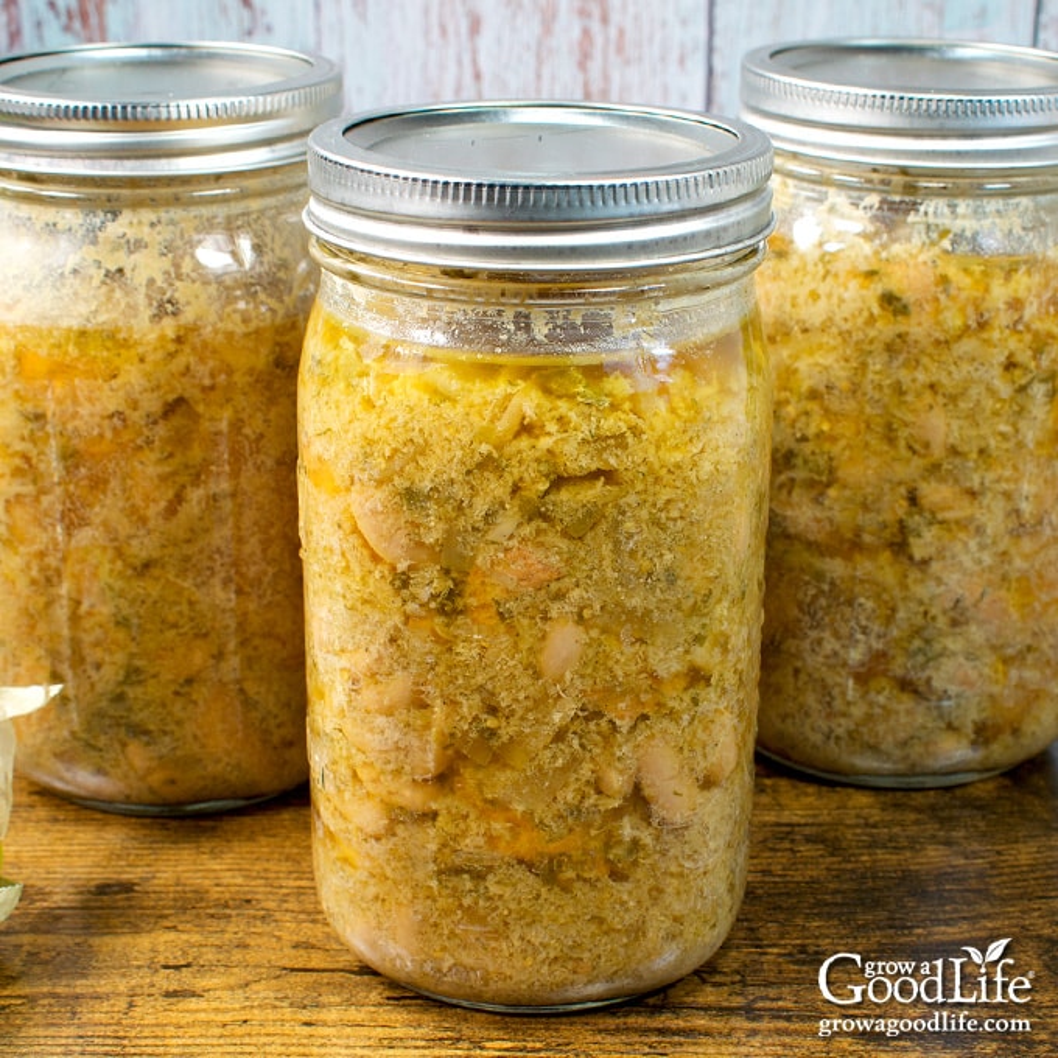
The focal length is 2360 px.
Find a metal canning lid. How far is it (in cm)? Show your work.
Position in the image: (539, 185)
Edge pixels: (310, 181), (767, 185)
Apparent size = sqrt((767 - 310)^2 + (185 - 181)^2) = 457 px
Physical size ≈ 8.9 cm
Distance from the camera = focal length * physical size / apparent size = 2360 * 8.9 / 457 = 46.0 cm
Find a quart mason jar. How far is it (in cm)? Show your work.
Position in the image: (536, 543)
Edge pixels: (529, 1004), (536, 108)
Apparent size = sqrt((536 - 529)^2 + (1004 - 108)^2) = 896 px
Physical size ≈ 18.2 cm
Distance from the camera = focal length * physical size / apparent size = 2360 * 18.2 / 896 = 47.9 cm
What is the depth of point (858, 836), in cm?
57.5
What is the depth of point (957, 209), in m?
0.540
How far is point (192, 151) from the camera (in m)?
0.520
